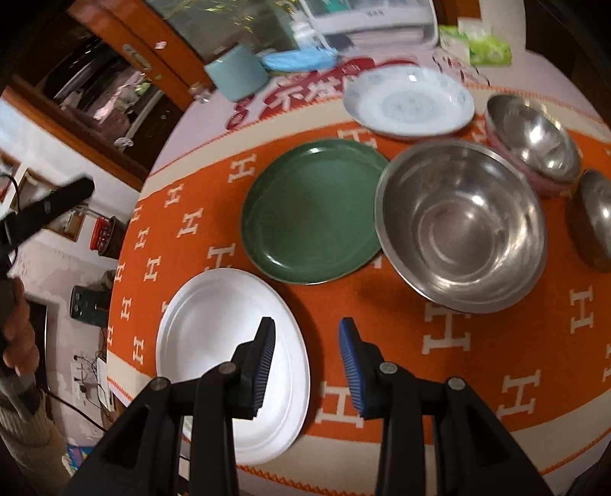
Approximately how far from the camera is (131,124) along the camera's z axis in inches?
38.24

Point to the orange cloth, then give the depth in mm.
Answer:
[458,363], 153 mm

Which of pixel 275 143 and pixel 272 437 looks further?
pixel 275 143

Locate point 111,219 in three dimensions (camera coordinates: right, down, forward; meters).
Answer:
(-1.192, -0.267, 1.041)

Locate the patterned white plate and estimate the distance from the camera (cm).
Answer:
(409,101), 24.4 cm

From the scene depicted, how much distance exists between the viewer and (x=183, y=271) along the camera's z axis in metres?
0.31

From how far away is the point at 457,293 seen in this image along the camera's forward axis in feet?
0.49

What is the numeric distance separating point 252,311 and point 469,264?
218 millimetres

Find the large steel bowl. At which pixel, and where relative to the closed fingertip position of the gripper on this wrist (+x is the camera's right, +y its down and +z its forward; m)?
(462, 225), offset (0.147, -0.072, 0.054)

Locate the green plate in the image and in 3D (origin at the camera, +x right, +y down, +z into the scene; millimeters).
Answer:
[313,210], at (8, -57, 249)

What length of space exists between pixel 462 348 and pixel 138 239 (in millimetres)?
568

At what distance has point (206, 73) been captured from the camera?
1.608 feet

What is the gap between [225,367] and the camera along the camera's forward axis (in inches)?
2.92

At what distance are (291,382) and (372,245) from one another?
0.465ft

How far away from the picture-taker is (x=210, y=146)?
1.301 ft

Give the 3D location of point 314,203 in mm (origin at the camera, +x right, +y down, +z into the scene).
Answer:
(9, -66, 251)

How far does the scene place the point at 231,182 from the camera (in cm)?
32.6

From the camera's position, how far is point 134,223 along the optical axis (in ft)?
1.46

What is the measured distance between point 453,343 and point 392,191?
0.453ft

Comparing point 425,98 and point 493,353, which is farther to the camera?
point 425,98

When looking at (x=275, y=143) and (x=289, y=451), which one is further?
(x=275, y=143)
